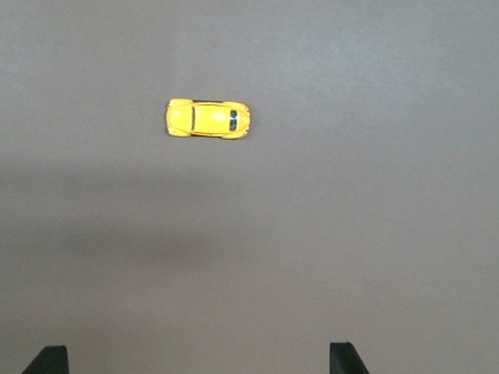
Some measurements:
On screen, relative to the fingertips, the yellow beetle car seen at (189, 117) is higher.
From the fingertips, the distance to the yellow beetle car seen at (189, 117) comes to 401 mm.
